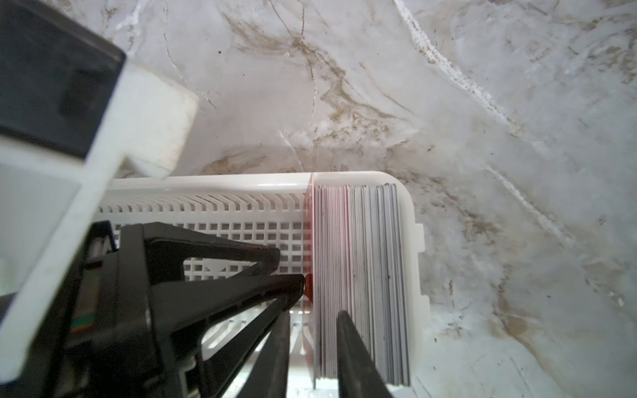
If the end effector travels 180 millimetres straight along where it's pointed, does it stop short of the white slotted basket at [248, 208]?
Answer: No.
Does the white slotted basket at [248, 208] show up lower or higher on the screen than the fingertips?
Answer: Higher.
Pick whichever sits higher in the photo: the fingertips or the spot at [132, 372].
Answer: The fingertips.
